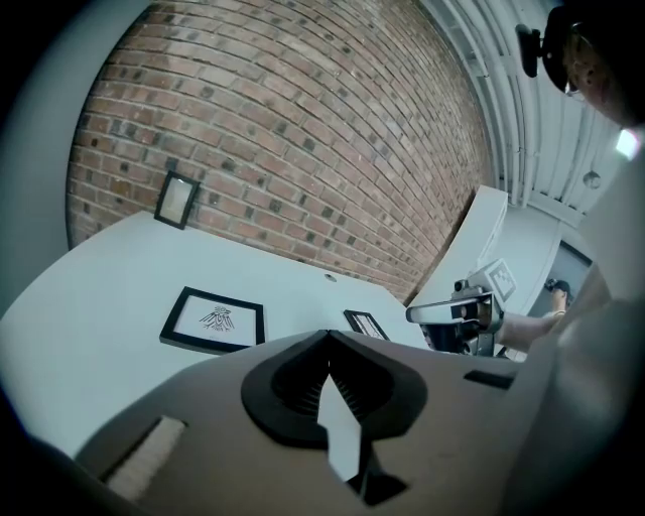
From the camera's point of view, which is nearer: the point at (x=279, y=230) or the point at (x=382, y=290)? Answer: point at (x=279, y=230)
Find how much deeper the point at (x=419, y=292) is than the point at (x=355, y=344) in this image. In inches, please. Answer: 43.7
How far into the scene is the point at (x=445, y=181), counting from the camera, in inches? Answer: 31.6
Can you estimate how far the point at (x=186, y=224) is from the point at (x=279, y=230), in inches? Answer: 12.8
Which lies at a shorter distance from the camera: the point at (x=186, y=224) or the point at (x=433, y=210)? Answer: point at (x=186, y=224)
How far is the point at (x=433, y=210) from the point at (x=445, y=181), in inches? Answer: 8.5
